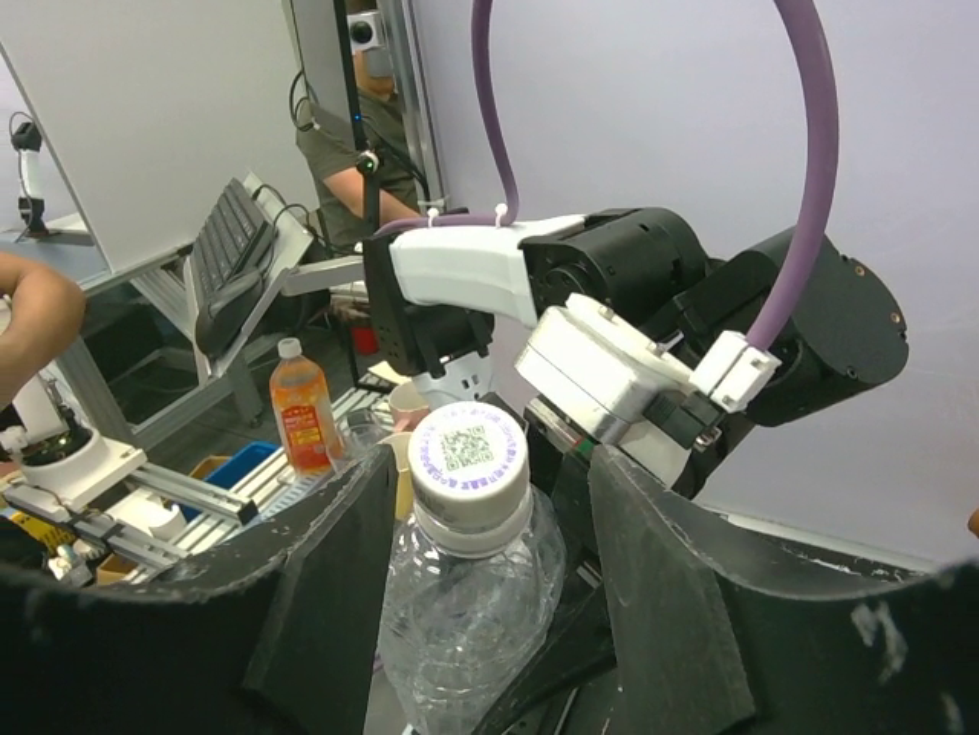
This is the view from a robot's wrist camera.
### Under the convention that brightness falls off with distance from the lens in a depth image, which object shows up more dimly, the bottle at [297, 386] or the white cap at [467, 450]?
the bottle

### Would the white cap at [467, 450] take up less room on the table than the bottle at [297, 386]?
yes

### In a re-render with exponential distance fog, which would show weaker contrast, the white cap at [467, 450] or the bottle at [297, 386]?
the bottle

### Camera's view: is rightward or leftward the way to push the bottle at [297, 386] so it ends up touching the white cap at [467, 450]?
rightward

### If the white cap at [467, 450] were nudged slightly to the left in the image, would the gap between it and the bottle at [297, 386] in the photo shrink?
yes

